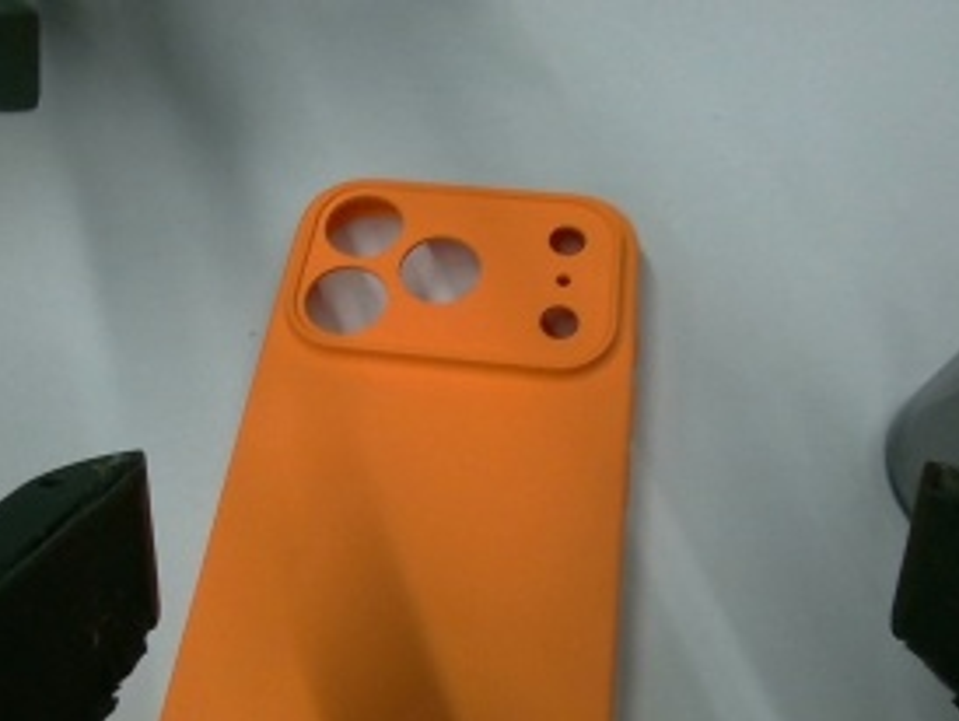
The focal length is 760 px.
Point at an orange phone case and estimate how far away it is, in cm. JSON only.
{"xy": [390, 705], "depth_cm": 12.6}
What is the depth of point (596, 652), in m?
0.128
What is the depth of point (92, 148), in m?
0.200
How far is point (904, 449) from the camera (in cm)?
14.9
